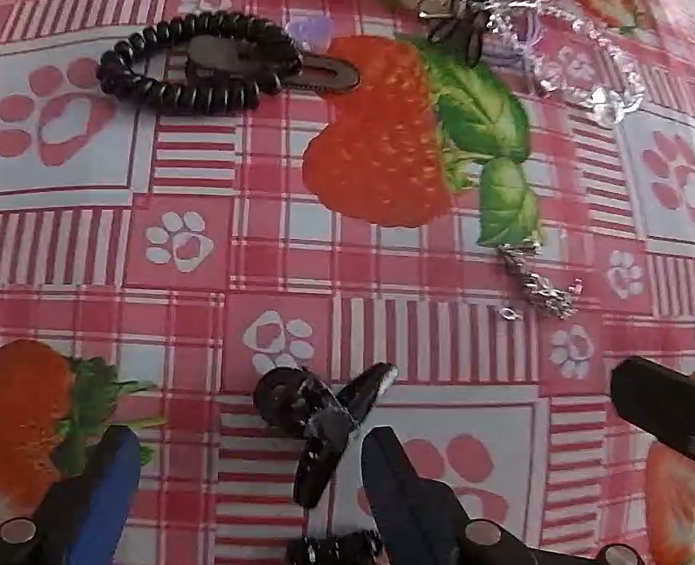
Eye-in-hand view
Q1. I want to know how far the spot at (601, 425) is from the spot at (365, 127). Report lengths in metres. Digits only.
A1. 0.129

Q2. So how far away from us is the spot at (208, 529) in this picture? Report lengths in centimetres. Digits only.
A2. 12.0

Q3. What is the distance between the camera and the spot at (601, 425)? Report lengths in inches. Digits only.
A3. 5.9

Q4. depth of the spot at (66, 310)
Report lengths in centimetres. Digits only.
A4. 12.5

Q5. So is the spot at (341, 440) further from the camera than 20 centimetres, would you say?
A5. no

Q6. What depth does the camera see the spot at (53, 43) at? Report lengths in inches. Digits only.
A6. 5.7

